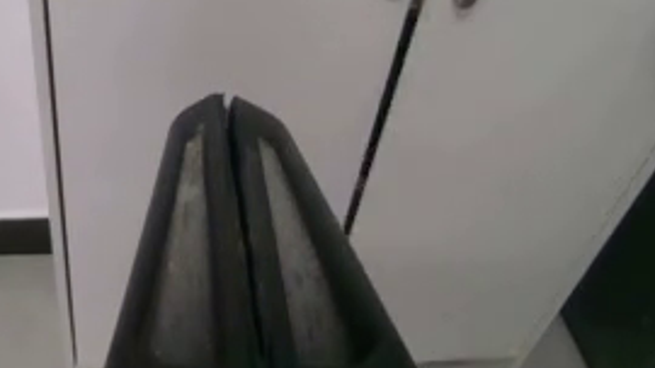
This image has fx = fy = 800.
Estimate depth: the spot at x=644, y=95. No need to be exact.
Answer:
Its depth is about 27 in.
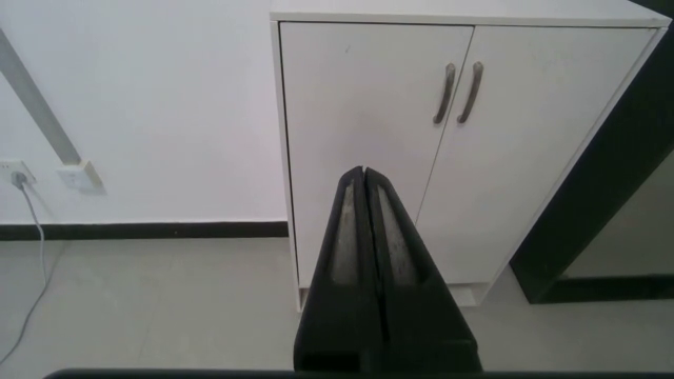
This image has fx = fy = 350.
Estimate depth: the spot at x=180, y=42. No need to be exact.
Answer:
Its depth is about 28 in.
